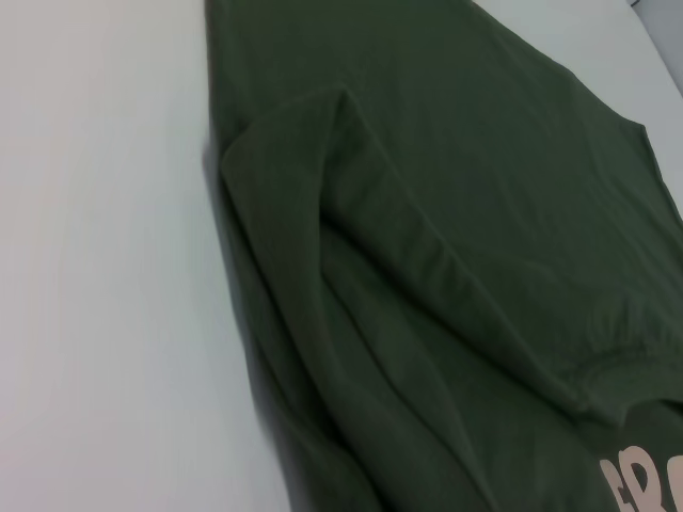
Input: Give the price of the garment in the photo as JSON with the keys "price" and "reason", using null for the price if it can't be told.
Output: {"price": null, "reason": "The photo doesn't show what the garment cost."}
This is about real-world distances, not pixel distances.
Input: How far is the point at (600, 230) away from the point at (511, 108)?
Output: Best guess: 10.7 centimetres.
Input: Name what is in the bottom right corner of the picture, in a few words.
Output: pale printed lettering on fabric
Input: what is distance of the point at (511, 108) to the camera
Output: I'd estimate 46.7 centimetres.
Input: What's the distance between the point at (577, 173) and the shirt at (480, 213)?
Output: My estimate is 17.3 centimetres.
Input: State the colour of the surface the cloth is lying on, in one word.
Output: White
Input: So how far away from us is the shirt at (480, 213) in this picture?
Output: About 35.8 centimetres.
